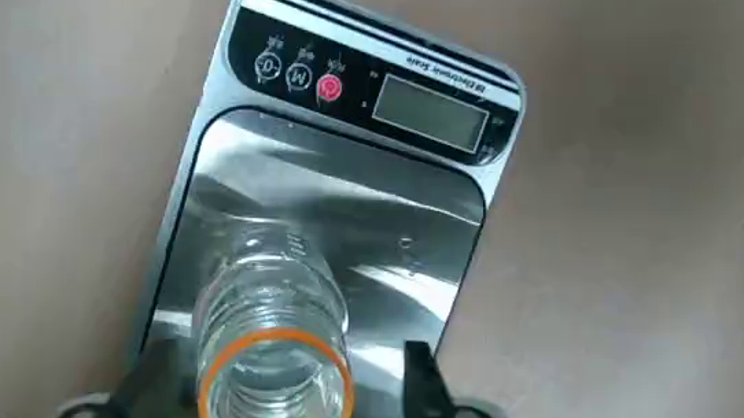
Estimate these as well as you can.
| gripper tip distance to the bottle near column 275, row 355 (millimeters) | 6 |
